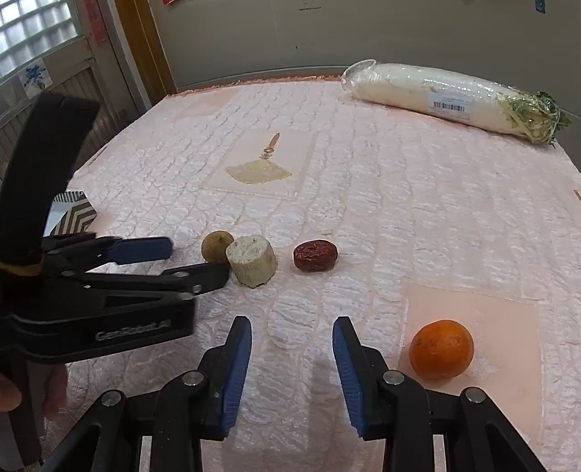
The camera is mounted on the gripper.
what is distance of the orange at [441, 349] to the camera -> About 4.2 inches from the camera.
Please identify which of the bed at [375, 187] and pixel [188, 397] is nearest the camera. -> Closer: pixel [188, 397]
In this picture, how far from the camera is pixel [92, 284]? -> Somewhere near 4.1 inches.
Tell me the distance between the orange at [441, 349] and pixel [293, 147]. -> The distance is about 10.1 inches.
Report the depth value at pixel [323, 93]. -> Estimated at 16.6 inches.
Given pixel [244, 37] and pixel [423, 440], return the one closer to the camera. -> Looks like pixel [423, 440].
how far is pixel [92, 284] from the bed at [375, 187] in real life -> 8.8 inches
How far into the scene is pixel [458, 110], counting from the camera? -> It's roughly 11.2 inches from the lens.
